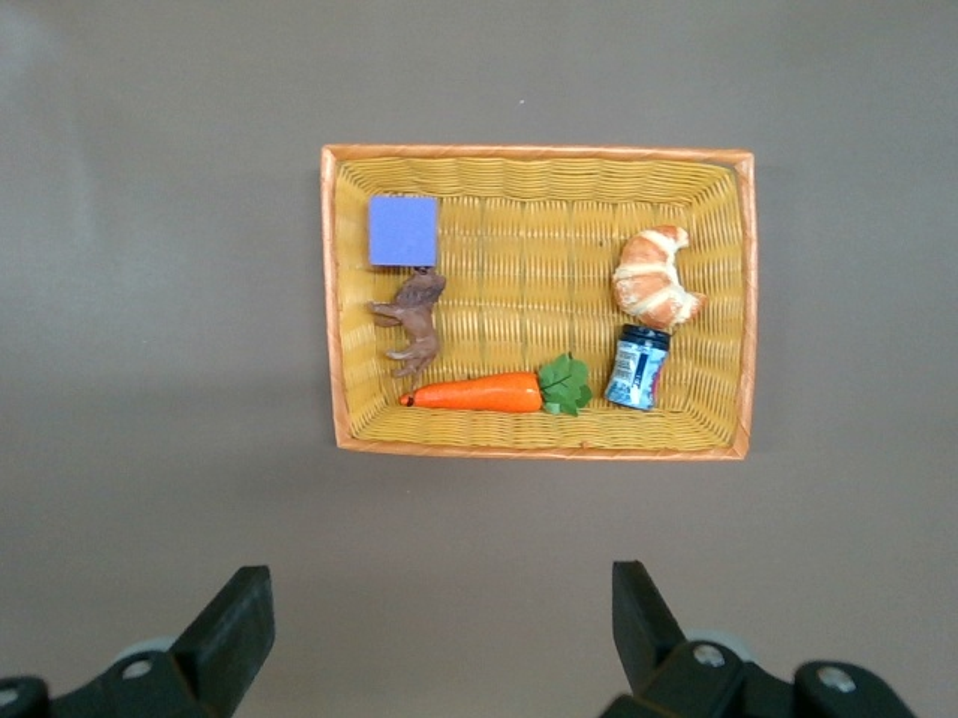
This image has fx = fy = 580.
<question>If the image were mistakenly rotated 180 degrees, which side of centre would the croissant toy @ (650,292) land on, right or left?</question>
<answer>left</answer>
<question>Would the purple block @ (404,223) fit inside a box that only just holds the yellow basket @ (536,220)?</question>
<answer>yes</answer>
<question>If the arm picks up the purple block @ (404,223) and sets it down on the croissant toy @ (650,292), is its sideways motion in the image leftward?</question>
<answer>no</answer>
